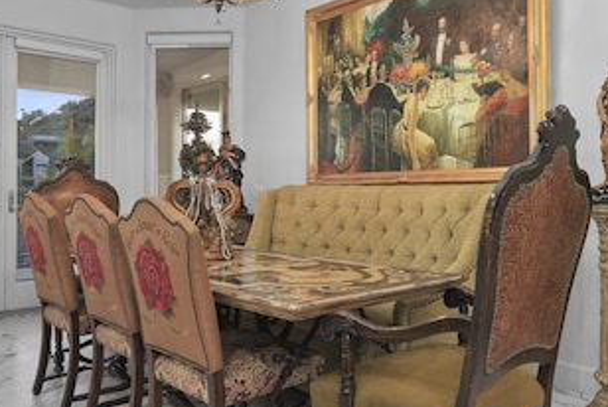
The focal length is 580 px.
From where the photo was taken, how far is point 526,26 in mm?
3328

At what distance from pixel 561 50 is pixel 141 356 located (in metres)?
2.78

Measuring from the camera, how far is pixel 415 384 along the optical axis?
169cm

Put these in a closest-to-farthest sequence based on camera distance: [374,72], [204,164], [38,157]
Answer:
1. [204,164]
2. [374,72]
3. [38,157]

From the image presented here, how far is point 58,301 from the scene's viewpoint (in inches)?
123

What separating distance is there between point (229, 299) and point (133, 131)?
4432 mm

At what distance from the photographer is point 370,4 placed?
4.38 meters

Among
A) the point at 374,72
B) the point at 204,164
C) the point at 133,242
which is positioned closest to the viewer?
the point at 133,242

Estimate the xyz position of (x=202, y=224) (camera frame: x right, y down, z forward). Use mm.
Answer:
(-508, 103, 2953)

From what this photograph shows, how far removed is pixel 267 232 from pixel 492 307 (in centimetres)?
313

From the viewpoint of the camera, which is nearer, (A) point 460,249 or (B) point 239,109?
(A) point 460,249

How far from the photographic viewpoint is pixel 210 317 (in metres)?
1.91

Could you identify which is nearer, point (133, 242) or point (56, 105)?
point (133, 242)

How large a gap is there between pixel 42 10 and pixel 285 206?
3.20 meters

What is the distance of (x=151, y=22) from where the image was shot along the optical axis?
6072mm

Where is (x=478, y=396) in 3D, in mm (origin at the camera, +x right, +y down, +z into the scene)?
(467, 511, 1517)

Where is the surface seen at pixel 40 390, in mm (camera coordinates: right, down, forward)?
(-1476, 1049, 3347)

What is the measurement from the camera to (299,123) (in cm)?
516

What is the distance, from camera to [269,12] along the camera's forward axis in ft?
18.1

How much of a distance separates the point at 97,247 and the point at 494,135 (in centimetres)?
238

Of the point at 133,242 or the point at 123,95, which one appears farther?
the point at 123,95

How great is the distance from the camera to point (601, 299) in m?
2.86

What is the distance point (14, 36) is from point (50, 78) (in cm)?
48
